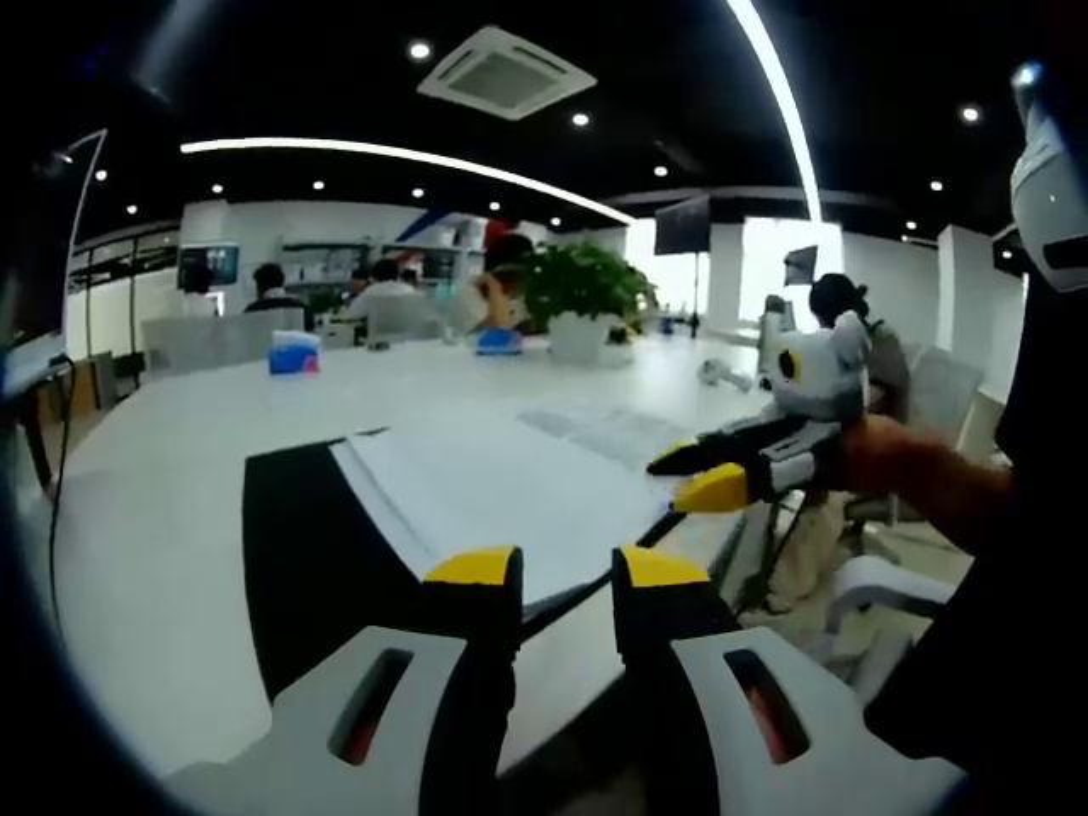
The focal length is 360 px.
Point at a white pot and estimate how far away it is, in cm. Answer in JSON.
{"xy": [580, 335], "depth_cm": 88.5}
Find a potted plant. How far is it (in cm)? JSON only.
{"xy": [580, 289], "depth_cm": 80.3}
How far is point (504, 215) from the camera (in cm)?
589.3
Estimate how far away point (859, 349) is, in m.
0.189
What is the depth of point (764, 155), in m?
3.046
